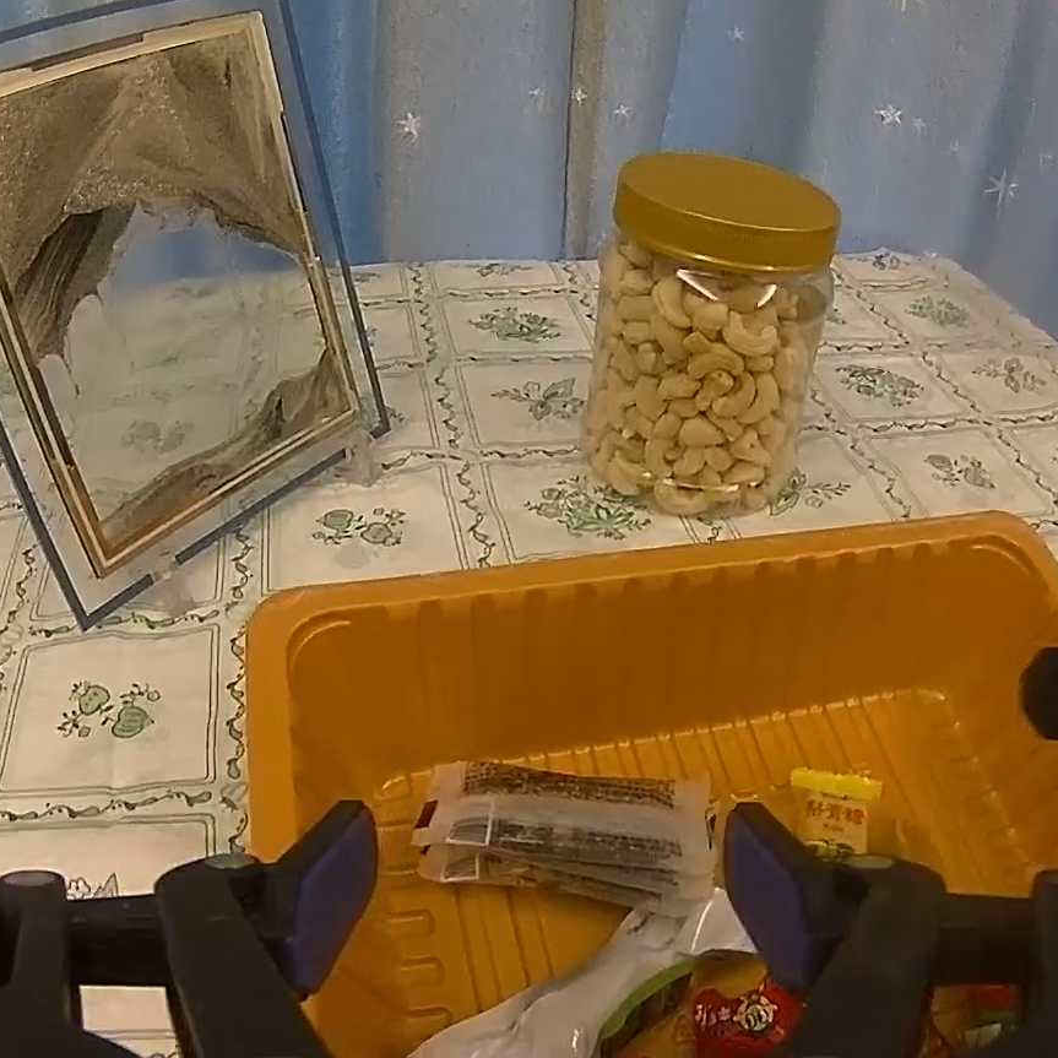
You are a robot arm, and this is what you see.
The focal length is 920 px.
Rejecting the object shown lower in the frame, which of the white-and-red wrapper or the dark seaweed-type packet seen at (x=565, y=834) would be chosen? the dark seaweed-type packet
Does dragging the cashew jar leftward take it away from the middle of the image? no
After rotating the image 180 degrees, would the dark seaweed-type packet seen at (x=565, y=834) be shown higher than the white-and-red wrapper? no
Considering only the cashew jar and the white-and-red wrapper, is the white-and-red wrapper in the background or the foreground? the foreground
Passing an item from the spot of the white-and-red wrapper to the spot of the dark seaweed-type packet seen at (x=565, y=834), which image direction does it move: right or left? left
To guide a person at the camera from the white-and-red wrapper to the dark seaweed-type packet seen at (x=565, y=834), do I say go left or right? left
